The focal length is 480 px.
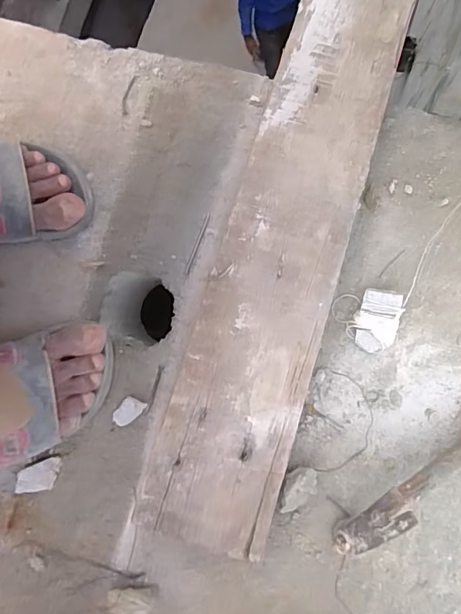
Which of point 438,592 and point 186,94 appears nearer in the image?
point 438,592

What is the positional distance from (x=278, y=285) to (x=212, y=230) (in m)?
0.113

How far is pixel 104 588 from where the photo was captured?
50.9cm

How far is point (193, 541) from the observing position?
45.1 centimetres

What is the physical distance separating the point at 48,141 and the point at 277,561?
0.496 meters

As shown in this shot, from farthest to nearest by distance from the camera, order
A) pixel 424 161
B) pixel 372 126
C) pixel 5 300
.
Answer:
pixel 5 300 > pixel 424 161 > pixel 372 126

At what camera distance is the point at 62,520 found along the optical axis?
20.71 inches

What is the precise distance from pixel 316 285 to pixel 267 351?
0.074 meters

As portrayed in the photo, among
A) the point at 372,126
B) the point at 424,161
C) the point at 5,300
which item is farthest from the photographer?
the point at 5,300

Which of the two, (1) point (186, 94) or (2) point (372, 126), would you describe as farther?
(1) point (186, 94)

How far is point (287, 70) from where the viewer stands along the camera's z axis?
1.494ft

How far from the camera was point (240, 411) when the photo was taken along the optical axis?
0.448 m

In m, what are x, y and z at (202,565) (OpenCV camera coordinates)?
(-0.023, 0.242, 0.506)

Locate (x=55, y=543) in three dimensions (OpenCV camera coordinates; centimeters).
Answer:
(-16.4, 22.2, 52.4)

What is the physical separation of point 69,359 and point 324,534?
298mm

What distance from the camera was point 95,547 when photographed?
0.519 metres

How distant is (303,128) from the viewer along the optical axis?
0.449m

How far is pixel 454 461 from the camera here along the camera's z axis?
434mm

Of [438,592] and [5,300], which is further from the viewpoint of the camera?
[5,300]

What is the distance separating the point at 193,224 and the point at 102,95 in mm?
187

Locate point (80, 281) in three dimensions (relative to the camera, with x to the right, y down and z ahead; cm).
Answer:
(-15.6, -3.0, 53.3)

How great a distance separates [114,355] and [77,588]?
0.216 metres

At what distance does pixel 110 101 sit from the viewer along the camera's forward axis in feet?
1.764
